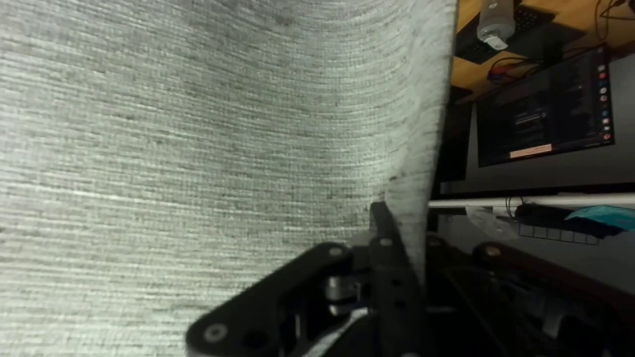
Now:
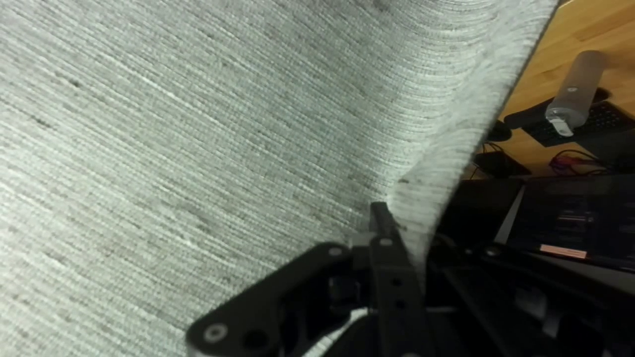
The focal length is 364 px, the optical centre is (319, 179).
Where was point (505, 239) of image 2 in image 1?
[476, 159]
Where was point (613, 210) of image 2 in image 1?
[560, 99]
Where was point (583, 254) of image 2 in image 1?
[549, 146]
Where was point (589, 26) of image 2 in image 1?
out of view
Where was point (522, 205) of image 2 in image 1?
[479, 124]
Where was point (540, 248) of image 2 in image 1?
[510, 155]
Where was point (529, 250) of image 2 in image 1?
[501, 161]
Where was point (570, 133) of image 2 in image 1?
[505, 45]
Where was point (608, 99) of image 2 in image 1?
[522, 2]
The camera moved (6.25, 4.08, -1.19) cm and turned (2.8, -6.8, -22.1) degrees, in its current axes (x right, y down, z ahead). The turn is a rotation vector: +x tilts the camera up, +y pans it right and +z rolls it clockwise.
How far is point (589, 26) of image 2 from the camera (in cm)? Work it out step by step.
Match in image 1: out of view, so can't triangulate
Depth by eye ≈ 93.6 cm
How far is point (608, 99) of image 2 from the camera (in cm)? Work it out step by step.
Match in image 1: (522, 2)
Lens distortion: small
With the camera's turn undone = (522, 2) rotated by (-2.8, 6.8, 22.1) degrees = (632, 112)
Shift in x = 632 - 608 = 24 px
Pixels from centre = 632 - 319 = 313 px
Depth = (focal length * move right - pixels from centre * move ahead) / shift = (364 * 6.25 - 313 * (-1.19)) / 24 = (2275 - (-372.47)) / 24 = 2647.47 / 24 = 110.3 cm
